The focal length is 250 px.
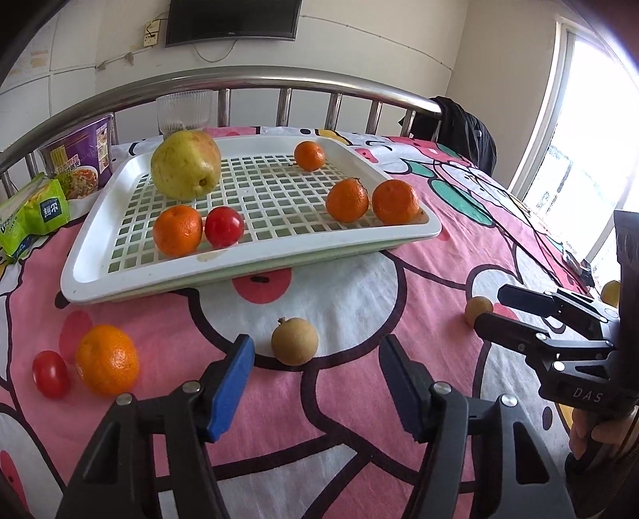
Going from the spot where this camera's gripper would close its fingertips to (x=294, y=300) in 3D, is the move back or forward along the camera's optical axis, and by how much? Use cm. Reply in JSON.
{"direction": "forward", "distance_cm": 3.3}

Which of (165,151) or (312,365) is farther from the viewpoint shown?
(165,151)

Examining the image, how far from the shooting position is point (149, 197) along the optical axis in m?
0.207

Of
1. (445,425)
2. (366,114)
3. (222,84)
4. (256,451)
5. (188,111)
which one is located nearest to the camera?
(445,425)

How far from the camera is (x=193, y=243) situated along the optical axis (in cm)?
15.0

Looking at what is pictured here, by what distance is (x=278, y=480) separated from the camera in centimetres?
8.6

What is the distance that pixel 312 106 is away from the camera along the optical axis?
1.333 meters

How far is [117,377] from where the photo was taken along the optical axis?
0.084m

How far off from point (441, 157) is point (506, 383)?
603mm

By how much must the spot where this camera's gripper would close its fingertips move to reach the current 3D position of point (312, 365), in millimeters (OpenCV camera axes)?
(-1, 17, 3)

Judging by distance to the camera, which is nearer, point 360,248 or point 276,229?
point 360,248

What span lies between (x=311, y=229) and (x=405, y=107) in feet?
2.156

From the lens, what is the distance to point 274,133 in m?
0.433

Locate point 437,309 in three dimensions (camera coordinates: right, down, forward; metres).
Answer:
(0.097, 0.027, 0.177)

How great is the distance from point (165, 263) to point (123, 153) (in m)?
0.400

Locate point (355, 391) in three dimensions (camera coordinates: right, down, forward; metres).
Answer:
(0.023, 0.066, 0.126)

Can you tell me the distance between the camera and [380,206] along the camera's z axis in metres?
0.207

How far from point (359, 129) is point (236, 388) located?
1.889 metres

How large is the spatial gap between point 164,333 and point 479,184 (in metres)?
0.648

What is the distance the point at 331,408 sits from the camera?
117 millimetres

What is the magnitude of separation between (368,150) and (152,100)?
0.477 meters

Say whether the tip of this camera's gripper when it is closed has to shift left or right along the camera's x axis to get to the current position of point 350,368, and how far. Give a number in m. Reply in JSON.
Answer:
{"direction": "right", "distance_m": 0.021}

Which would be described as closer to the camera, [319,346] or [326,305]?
[319,346]

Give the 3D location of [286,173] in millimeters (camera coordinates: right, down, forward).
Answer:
(-35, -121, 275)

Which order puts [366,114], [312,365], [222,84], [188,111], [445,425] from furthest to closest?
[366,114]
[222,84]
[188,111]
[312,365]
[445,425]

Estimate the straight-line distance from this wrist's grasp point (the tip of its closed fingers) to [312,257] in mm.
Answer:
49

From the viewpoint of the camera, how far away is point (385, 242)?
0.560ft
